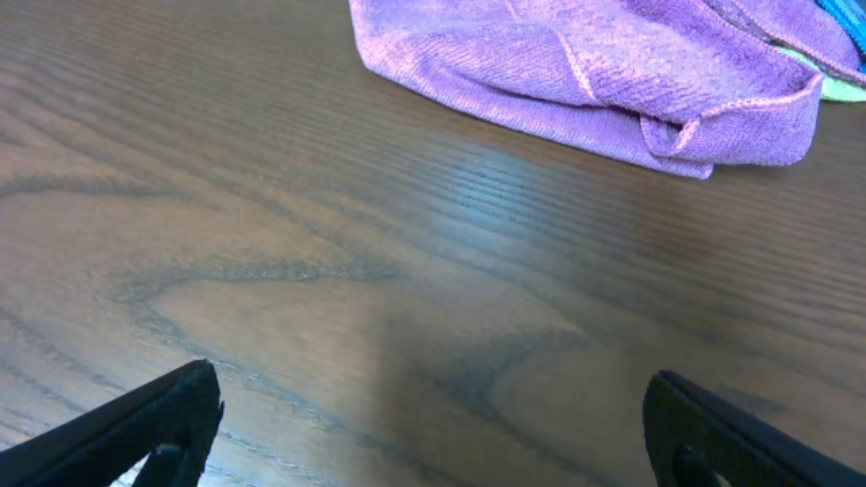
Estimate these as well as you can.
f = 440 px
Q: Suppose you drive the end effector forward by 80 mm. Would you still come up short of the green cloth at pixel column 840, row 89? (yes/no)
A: yes
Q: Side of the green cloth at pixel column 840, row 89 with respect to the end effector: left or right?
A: right
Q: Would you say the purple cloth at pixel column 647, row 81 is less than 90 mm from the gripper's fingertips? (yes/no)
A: no
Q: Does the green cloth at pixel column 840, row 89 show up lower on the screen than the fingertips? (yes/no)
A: no
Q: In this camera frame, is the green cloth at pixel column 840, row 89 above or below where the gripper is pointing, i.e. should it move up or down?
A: up
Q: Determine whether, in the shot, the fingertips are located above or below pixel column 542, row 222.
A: below
